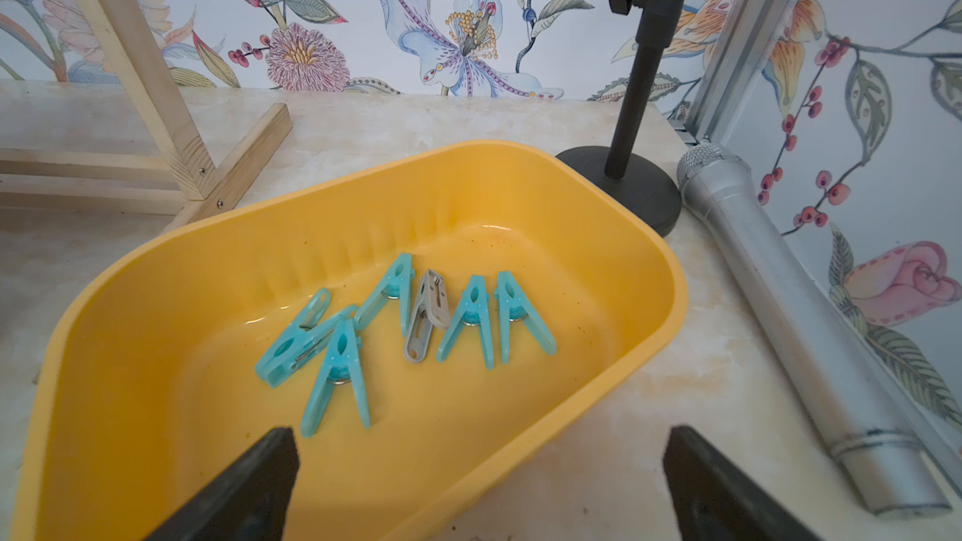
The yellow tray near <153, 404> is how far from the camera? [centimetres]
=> 16.9 centimetres
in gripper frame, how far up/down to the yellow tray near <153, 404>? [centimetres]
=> 5.0 centimetres down
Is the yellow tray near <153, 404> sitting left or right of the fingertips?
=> left
